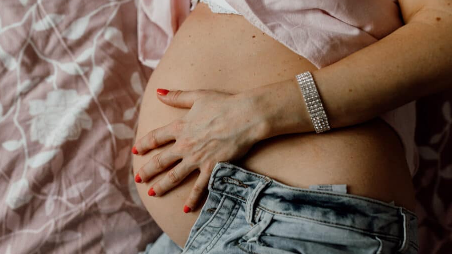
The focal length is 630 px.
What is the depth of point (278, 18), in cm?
67.3
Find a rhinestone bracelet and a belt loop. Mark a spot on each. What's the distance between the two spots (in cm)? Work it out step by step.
Rhinestone bracelet: at (312, 102), depth ≈ 64.1 cm
Belt loop: at (404, 234), depth ≈ 62.5 cm
Gap across the image ≈ 15.9 cm
Depth gap = 64.1 − 62.5 = 1.6 cm
Distance = √(gap across the image² + depth gap²) = √(15.9² + 1.6²) = 16.0 cm
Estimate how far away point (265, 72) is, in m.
0.690
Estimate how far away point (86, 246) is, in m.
0.819
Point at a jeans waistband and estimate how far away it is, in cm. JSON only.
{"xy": [314, 204], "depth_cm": 62.9}
